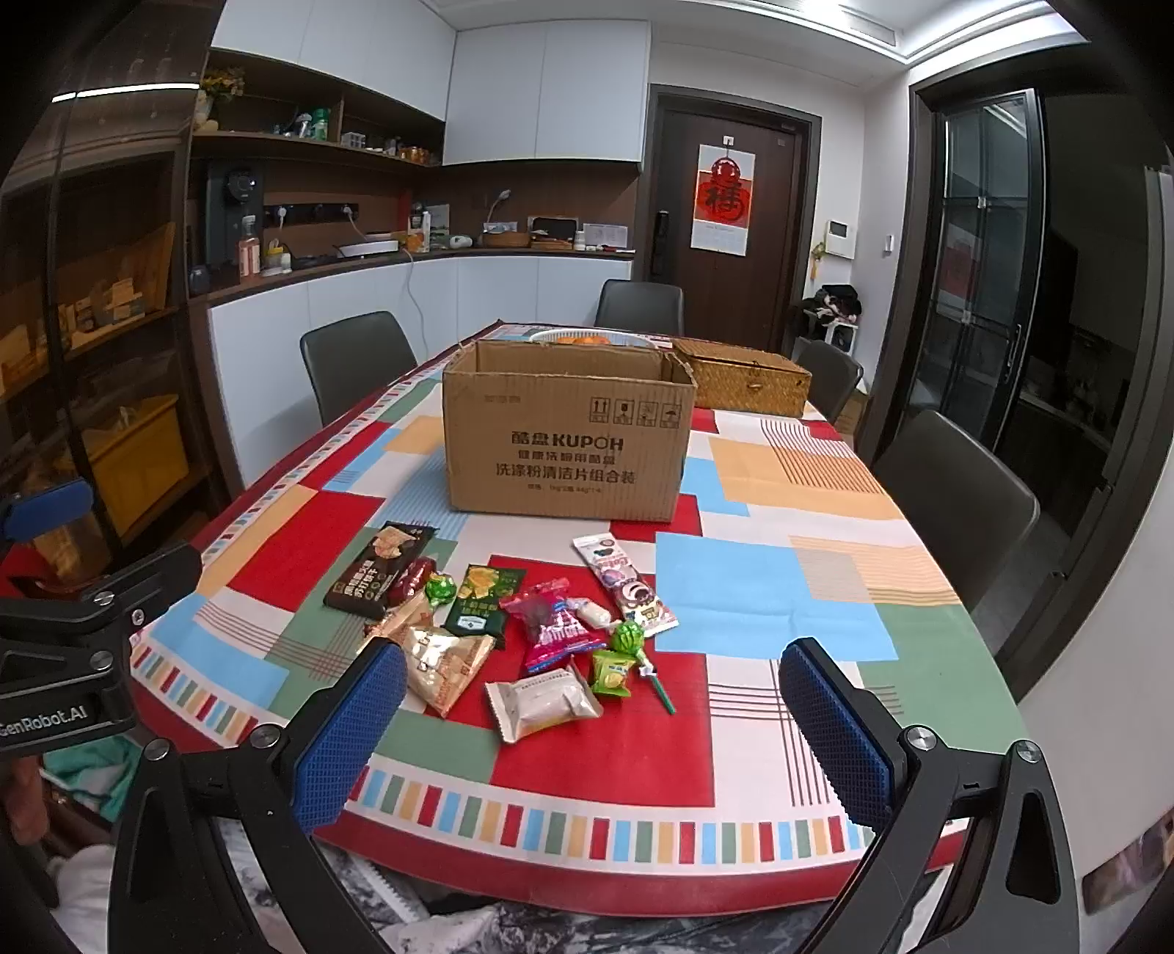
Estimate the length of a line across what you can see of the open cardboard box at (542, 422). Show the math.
True size ≈ 23.3 cm
Edges: (442, 417), (690, 430)
Apparent size = √((690 - 442)² + (430 - 417)²) = 248 px
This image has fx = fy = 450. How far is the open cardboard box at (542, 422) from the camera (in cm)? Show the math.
Distance from the camera = focal length · true size / apparent size = 450 · 23.3 / 248 = 42.3 cm
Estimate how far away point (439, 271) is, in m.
1.863
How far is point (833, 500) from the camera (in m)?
0.549
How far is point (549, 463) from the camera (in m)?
0.431
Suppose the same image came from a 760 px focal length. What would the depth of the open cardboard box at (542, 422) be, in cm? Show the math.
Distance from the camera = focal length · true size / apparent size = 760 · 23.3 / 248 = 71.4 cm
